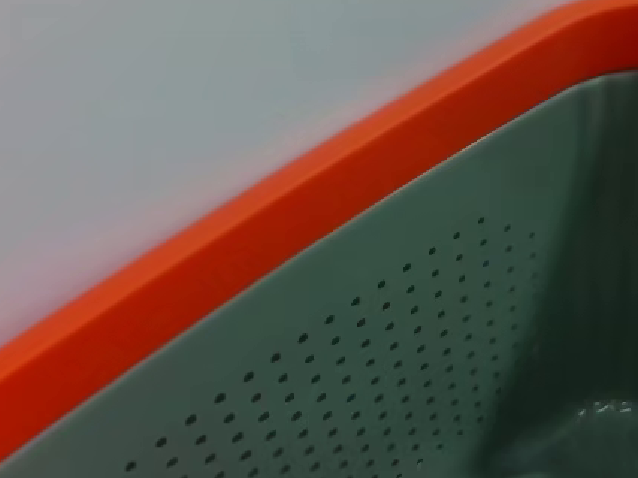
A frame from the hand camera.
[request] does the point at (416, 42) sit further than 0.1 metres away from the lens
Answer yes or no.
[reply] Yes
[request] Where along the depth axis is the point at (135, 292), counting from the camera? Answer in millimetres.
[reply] I'd estimate 217 millimetres.
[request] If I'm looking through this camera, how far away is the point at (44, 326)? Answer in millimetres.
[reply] Its depth is about 213 millimetres.
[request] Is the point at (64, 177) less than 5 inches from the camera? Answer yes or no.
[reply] No
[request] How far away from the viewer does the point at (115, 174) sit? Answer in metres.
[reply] 0.214 metres or so.
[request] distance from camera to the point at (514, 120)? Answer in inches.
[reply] 10.6 inches.
